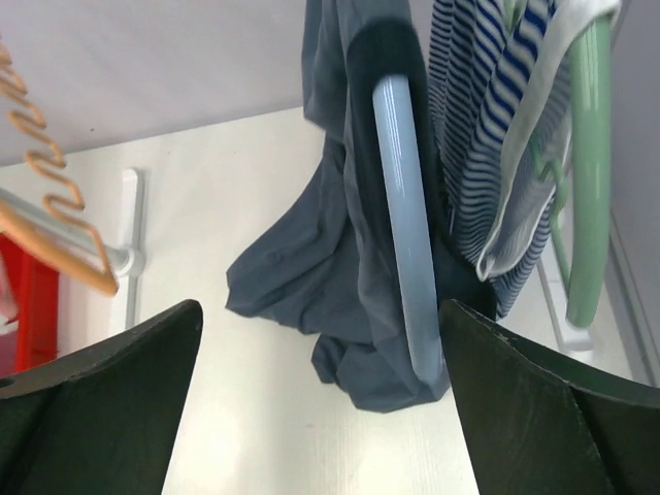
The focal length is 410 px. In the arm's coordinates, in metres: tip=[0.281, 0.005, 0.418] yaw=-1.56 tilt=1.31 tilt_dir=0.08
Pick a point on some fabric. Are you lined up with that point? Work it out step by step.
Fabric: pixel (320, 273)
Going straight down, the gripper lands at: (398, 391)
Offset right in the image ≈ -0.097 m
Offset up in the image ≈ 0.157 m
Image right, in the arm's axes = (cos(yaw), sin(yaw)) = (cos(-1.56), sin(-1.56)) = (0.011, -1.000)
Image up, in the arm's axes = (-sin(yaw), cos(yaw)) = (1.000, 0.011)
Move = offset right * image right + offset up * image up = -0.097 * (0.011, -1.000) + 0.157 * (1.000, 0.011) = (0.156, 0.099) m
Goal = tip + move = (0.281, 0.005) + (0.156, 0.099) = (0.437, 0.104) m
Length of the move = sqrt(0.156^2 + 0.099^2) = 0.185 m
Lined up (within 0.02 m)? 0.185 >= 0.02, so no
